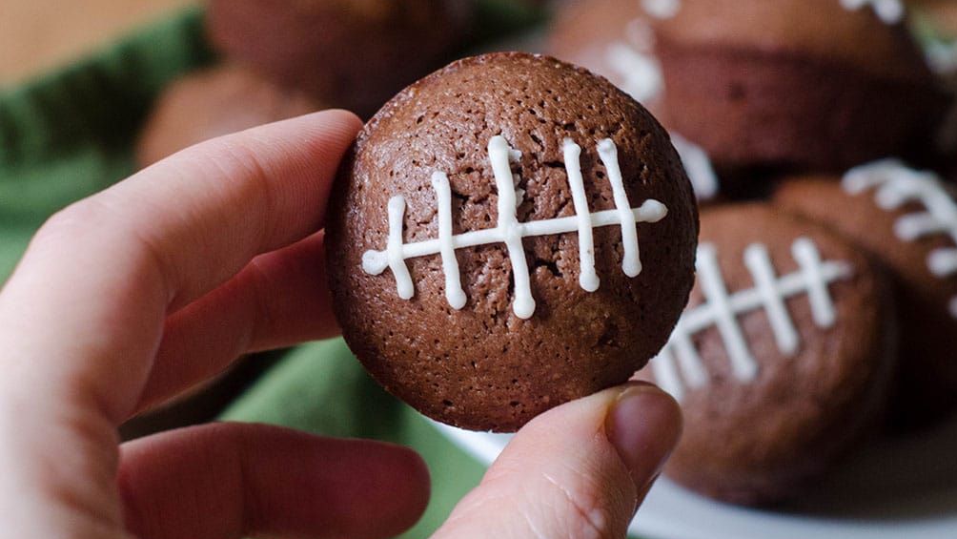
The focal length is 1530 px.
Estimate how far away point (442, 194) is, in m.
0.187
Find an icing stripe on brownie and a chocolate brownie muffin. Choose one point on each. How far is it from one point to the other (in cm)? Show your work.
Icing stripe on brownie: at (515, 227), depth ≈ 18.6 cm
Chocolate brownie muffin: at (508, 238), depth ≈ 18.6 cm
Offset across the image ≈ 0.2 cm
Depth offset = 18.6 - 18.6 = 0.0 cm
Distance = √(offset across the image² + depth offset²) = √(0.2² + 0.0²) = 0.2 cm
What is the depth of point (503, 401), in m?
0.194
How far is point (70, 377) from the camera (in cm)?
16.1
